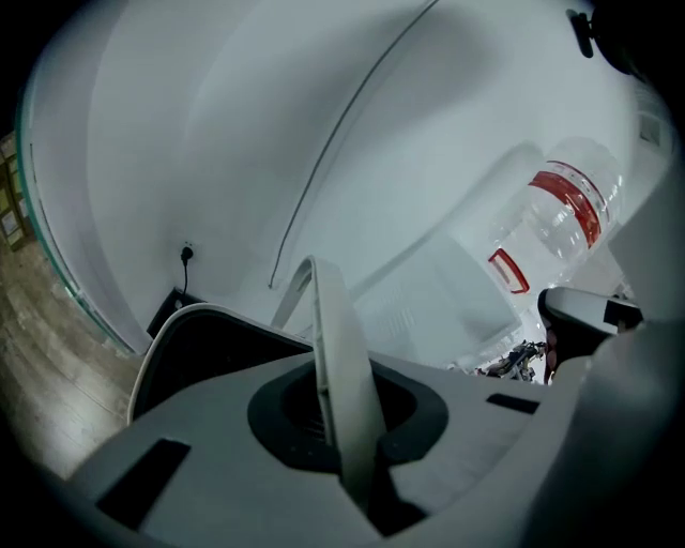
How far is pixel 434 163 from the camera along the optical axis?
0.891 feet

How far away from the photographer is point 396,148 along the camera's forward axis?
0.837 ft

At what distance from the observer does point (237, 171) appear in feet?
0.860

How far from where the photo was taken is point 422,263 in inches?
14.96

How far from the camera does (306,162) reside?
0.268 meters

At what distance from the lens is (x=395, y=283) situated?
432 mm

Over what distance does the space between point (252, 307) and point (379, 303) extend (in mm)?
465

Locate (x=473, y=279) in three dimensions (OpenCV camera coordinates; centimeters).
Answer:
(24.6, 1.5, 25.5)

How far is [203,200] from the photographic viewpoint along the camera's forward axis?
288mm

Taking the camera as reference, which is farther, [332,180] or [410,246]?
[410,246]

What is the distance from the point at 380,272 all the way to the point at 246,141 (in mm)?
455

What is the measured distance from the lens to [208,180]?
0.854 ft

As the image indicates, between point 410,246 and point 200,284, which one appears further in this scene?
point 200,284

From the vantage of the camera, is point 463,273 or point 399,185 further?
point 399,185

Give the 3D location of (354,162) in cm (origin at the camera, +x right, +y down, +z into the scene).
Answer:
(2.3, -21.1, 27.3)

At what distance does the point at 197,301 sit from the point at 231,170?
0.555m

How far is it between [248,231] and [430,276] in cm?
44.5

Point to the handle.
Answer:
[335, 365]
